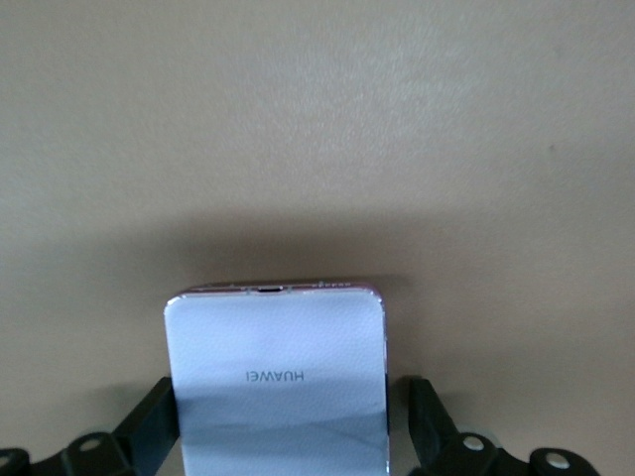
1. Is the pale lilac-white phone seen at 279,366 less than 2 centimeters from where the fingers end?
nope
